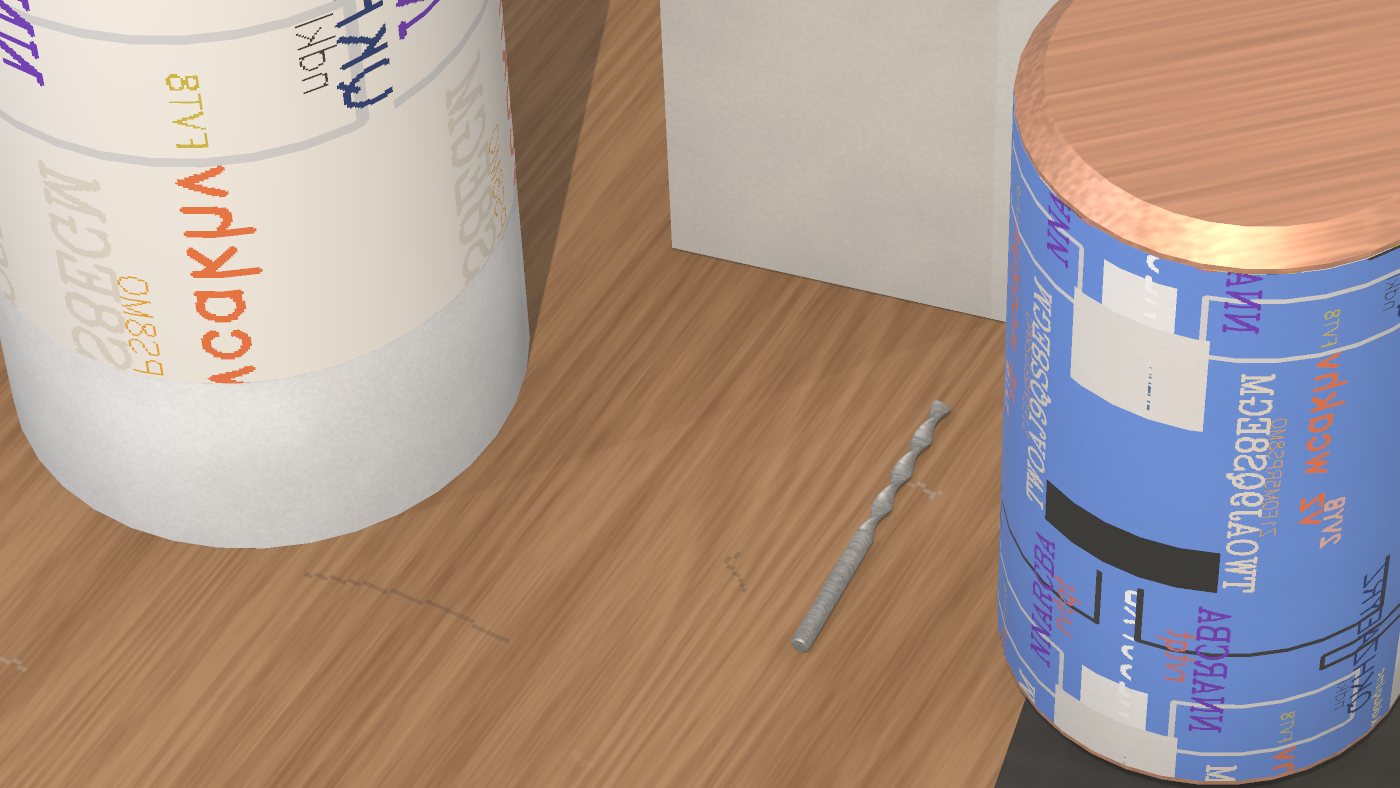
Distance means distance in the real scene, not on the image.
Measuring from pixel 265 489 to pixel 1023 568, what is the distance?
126mm

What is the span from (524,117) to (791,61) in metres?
0.08

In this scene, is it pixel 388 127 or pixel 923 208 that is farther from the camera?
pixel 923 208

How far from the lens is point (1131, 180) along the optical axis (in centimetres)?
59.9

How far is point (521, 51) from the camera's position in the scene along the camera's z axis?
0.80 metres

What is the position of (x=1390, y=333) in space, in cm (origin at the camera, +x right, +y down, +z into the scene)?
(9.5, -0.8, 60.9)

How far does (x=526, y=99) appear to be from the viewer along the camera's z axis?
0.79 m

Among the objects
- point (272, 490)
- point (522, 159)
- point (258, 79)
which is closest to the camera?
point (258, 79)

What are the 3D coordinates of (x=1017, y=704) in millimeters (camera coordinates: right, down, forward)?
(50, 49, 695)

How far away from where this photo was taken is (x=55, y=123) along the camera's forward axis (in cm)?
65.6

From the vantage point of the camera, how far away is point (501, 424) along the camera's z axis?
0.74 m

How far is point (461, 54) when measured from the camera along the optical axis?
0.67 m

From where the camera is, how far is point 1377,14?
2.032ft

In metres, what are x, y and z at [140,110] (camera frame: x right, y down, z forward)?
(-0.082, -0.042, 0.648)

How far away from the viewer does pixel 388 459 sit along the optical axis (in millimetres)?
715

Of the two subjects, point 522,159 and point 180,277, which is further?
point 522,159

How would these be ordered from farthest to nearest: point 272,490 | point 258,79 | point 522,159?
point 522,159 > point 272,490 > point 258,79

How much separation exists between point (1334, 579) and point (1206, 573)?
0.78 inches

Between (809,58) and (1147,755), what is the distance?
12.8 cm

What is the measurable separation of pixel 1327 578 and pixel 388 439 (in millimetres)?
158

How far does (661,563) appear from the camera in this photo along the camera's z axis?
0.72m

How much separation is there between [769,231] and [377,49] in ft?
0.39
